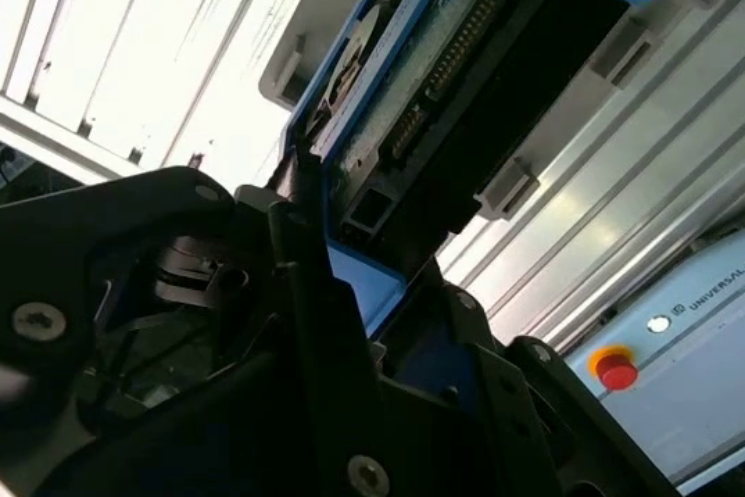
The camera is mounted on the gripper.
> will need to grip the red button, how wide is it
Roughly 1.1 inches
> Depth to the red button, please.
Roughly 17.4 inches
